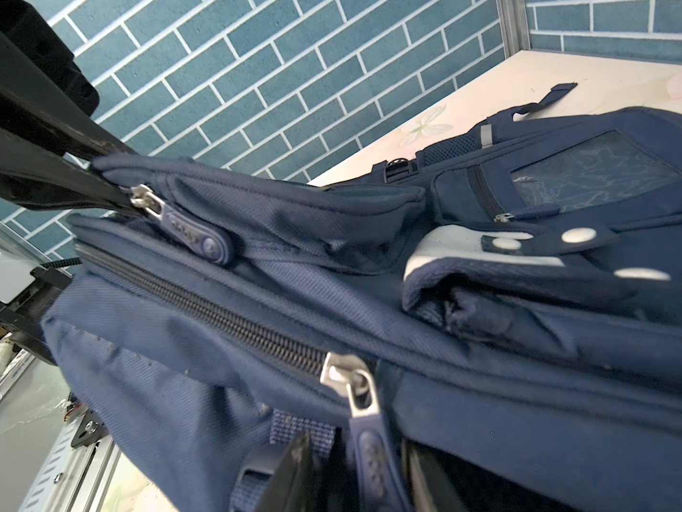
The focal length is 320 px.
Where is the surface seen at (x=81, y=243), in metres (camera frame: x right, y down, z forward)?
(-0.102, -0.004, 0.131)

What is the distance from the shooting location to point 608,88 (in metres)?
0.38

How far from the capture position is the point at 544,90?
0.45 meters

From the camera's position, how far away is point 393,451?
2.85 inches

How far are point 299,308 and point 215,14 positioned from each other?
23.85 inches

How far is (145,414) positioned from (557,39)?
72.1 centimetres

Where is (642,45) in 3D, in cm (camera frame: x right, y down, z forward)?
(39.2, -25.7, 40.9)

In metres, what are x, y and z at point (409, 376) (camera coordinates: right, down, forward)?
(0.019, 0.031, 0.088)

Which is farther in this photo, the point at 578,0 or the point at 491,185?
the point at 578,0

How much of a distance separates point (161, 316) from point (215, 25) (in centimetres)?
58.3

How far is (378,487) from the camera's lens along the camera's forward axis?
0.07 m

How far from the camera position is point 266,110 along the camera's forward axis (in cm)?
61.8

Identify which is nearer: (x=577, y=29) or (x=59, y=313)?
(x=59, y=313)

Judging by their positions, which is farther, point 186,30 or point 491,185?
point 186,30

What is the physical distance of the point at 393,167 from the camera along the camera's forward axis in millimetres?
346

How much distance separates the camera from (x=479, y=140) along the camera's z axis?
0.31 meters

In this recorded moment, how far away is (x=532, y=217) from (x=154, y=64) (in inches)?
24.44

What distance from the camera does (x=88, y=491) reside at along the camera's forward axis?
33.8 centimetres

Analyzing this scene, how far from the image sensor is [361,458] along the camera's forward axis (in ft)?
0.24

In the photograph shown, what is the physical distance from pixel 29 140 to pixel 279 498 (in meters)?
0.15

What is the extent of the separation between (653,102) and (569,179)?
201 millimetres

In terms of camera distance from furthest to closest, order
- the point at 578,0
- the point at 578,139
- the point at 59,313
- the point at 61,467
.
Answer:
1. the point at 578,0
2. the point at 61,467
3. the point at 578,139
4. the point at 59,313

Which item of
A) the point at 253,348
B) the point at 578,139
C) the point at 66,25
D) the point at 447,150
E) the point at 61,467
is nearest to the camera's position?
the point at 253,348
